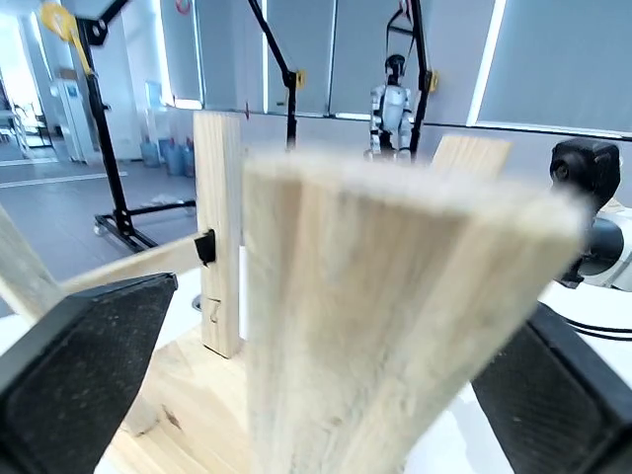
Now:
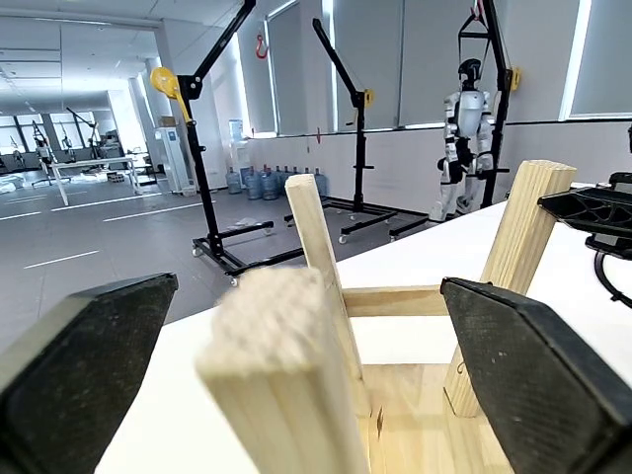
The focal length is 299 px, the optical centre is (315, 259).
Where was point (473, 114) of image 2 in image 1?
[396, 109]
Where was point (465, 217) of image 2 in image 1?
hidden
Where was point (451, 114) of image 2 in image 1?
[377, 106]
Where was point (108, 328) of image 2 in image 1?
on the gripper
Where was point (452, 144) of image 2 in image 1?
[376, 136]
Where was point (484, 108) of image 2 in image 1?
[405, 105]
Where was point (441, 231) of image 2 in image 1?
hidden
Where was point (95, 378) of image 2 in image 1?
on the gripper
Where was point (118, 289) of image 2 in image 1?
on the gripper
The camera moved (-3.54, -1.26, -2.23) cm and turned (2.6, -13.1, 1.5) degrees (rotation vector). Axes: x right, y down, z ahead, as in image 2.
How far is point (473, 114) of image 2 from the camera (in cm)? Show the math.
In image 1: (396, 109)
Lens distortion: small
Corrected for the turn = (396, 109) rotated by (-2.6, 13.1, -1.5) degrees = (469, 110)
Parallax in x = 469 - 473 = -4 px, too small to triangulate
Depth ≈ 180.7 cm
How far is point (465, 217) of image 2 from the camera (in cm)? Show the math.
In image 1: hidden, so can't triangulate
Depth ≈ 83.9 cm
